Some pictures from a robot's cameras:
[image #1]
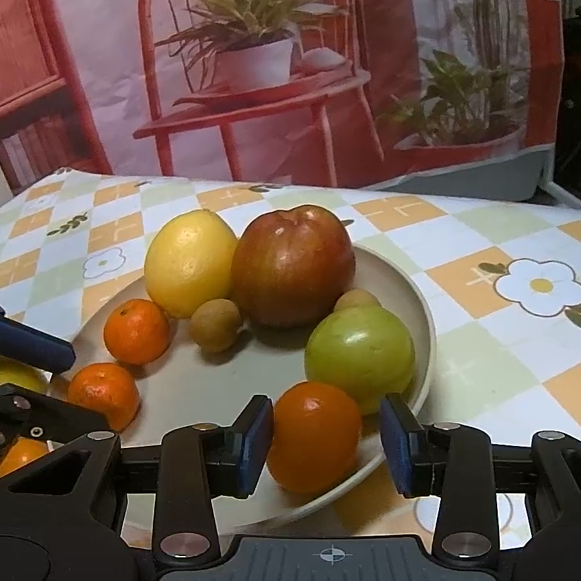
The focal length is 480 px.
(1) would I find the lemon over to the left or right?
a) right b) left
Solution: b
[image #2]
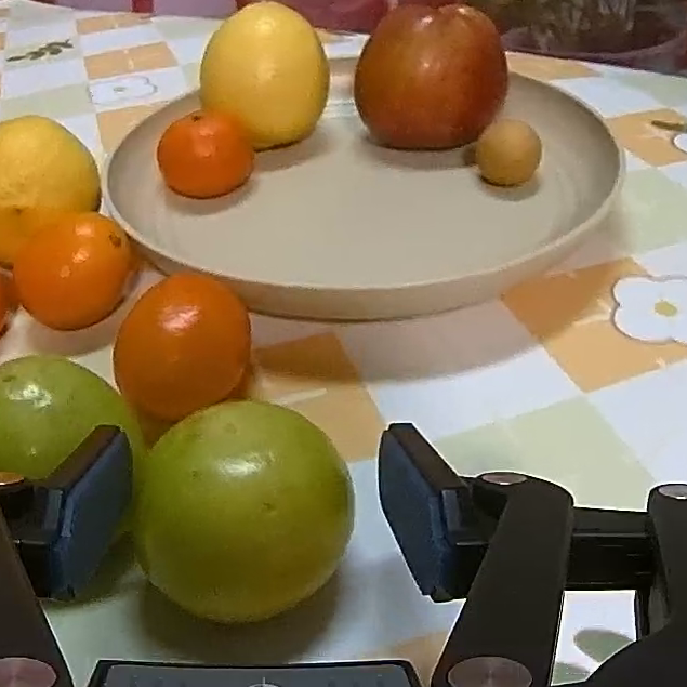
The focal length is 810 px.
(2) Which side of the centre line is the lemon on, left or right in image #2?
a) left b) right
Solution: a
